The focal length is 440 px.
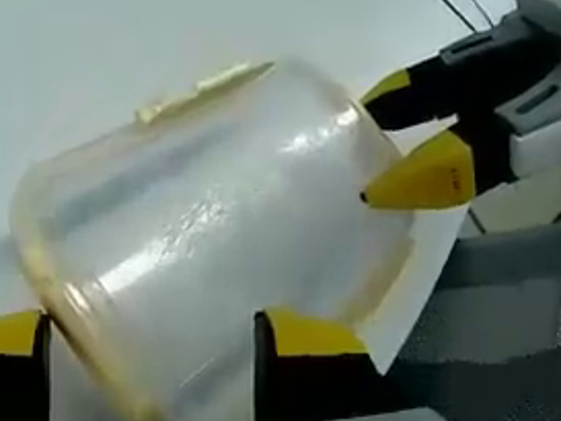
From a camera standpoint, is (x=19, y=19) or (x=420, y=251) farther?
(x=420, y=251)

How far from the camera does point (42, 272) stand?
114 mm

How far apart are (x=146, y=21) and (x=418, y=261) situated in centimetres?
26.8

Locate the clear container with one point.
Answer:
[214, 243]

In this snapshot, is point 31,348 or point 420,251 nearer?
point 31,348

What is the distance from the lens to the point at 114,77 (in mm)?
232

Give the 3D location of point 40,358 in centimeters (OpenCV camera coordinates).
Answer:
(-5.0, 3.6, 8.3)

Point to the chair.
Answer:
(533, 304)

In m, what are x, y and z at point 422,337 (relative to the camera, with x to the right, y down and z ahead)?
(0.127, 0.113, 0.355)

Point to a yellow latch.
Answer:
(200,93)

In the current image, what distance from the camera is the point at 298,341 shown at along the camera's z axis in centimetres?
10.2

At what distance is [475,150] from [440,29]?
52.8 cm

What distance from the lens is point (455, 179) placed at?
0.169 m

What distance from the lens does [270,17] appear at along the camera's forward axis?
1.144 ft

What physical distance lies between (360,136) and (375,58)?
252 millimetres

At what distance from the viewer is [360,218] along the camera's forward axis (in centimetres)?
19.2

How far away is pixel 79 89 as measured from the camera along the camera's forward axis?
0.214 m

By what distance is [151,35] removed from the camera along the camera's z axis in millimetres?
261

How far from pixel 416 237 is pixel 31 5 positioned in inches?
12.81

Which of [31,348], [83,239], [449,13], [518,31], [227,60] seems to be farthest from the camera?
[449,13]
